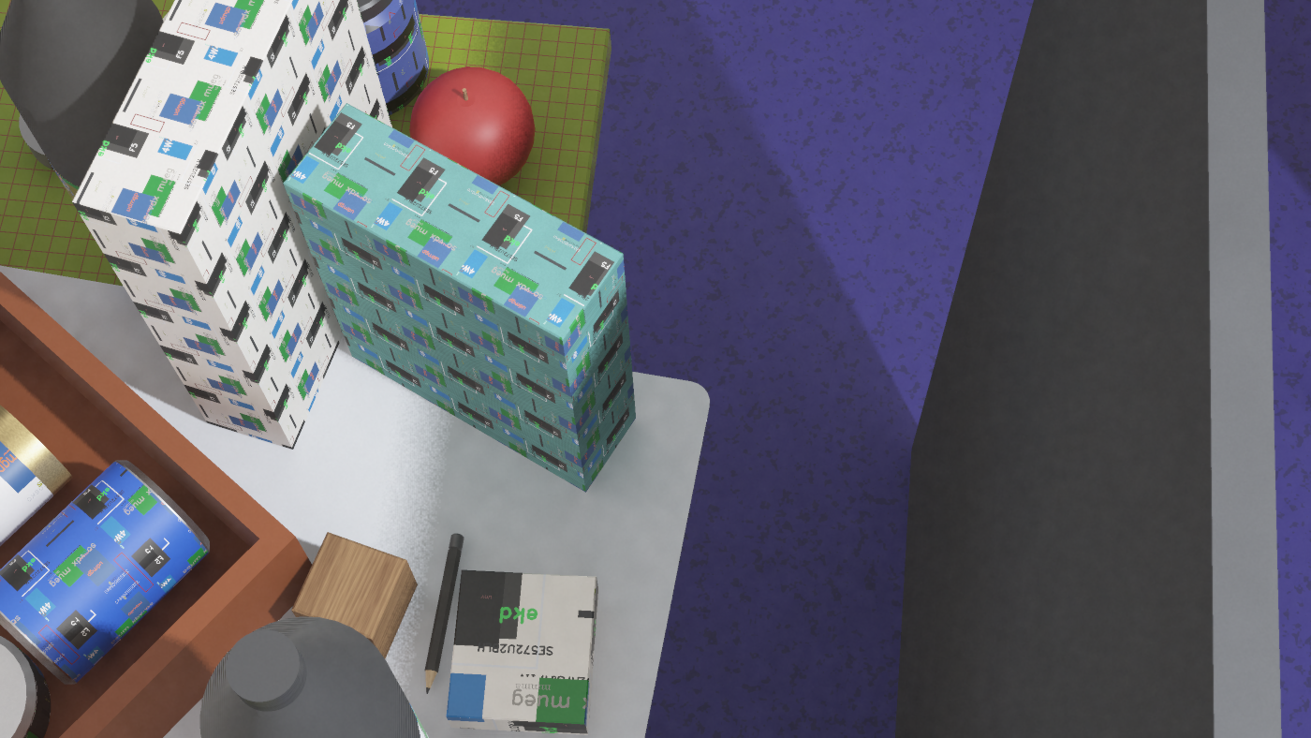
**Question:** Looking at this photo, what's the depth of the box at (469, 294)? I need it in mm.
**Answer:** 971 millimeters.

**Question:** Looking at this photo, what's the depth of the block at (358, 589)? I need it in mm.
**Answer:** 1076 millimeters.

**Question:** Looking at this photo, what's the depth of point (605, 361)? I need it in mm.
**Answer:** 1040 millimeters.

**Question:** Looking at this photo, what's the depth of point (1257, 545)? I need it in mm.
**Answer:** 608 millimeters.

**Question:** Looking at this photo, what's the depth of point (601, 154)? I need it in mm.
**Answer:** 2068 millimeters.

**Question:** Looking at this photo, what's the depth of point (35, 378)? I need it in mm.
**Answer:** 1182 millimeters.

